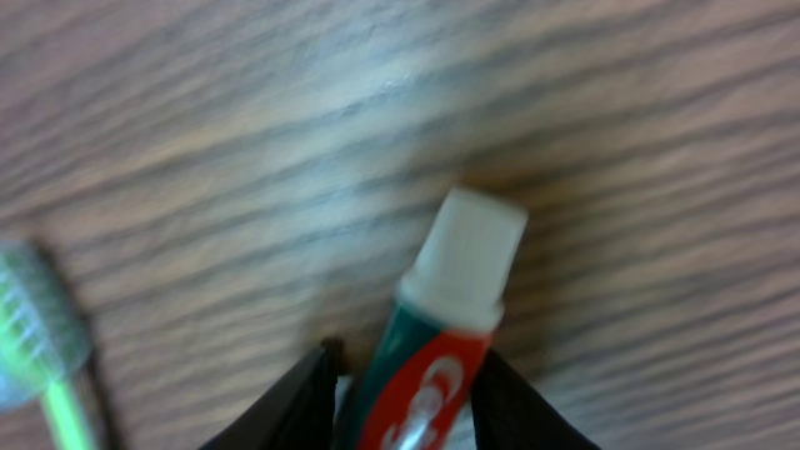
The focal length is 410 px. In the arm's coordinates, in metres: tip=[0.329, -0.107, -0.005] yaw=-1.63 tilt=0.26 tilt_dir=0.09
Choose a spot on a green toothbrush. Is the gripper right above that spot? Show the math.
Green toothbrush: pixel (45, 345)
Going straight down, the gripper lands at: (395, 372)
Gap right in the picture ~ -0.081 m
Gap up in the picture ~ 0.006 m
Picture right, in the arm's axes = (cos(yaw), sin(yaw)) = (cos(-1.63), sin(-1.63)) = (-0.059, -0.998)
Picture up, in the arm's axes = (-sin(yaw), cos(yaw)) = (0.998, -0.059)
Move = gap right * picture right + gap up * picture up = -0.081 * (-0.059, -0.998) + 0.006 * (0.998, -0.059) = (0.011, 0.080) m
Target = tip + move = (0.329, -0.107) + (0.011, 0.080) = (0.340, -0.027) m
Distance to move = sqrt(0.011**2 + 0.080**2) = 0.081 m
Lined up (within 0.02 m)? 0.081 >= 0.02, so no
